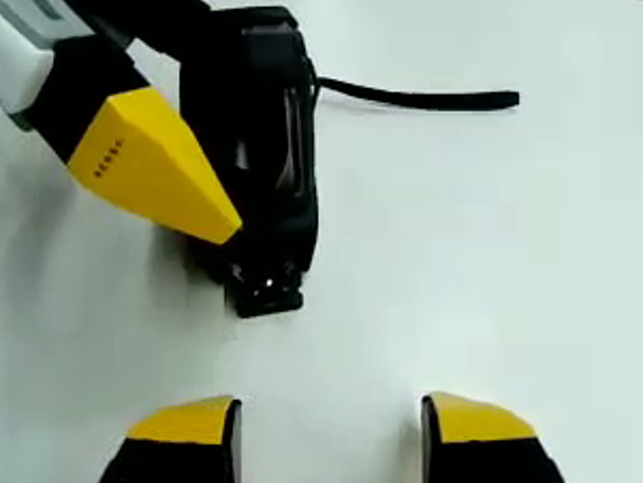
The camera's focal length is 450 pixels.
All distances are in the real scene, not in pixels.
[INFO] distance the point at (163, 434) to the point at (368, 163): 6.6 in
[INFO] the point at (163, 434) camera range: 3.4 in
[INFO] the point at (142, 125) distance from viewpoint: 4.0 in
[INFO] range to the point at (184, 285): 6.8 in
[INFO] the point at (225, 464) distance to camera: 3.2 in
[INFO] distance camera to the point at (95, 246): 7.2 in
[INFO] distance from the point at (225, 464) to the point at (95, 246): 5.4 in
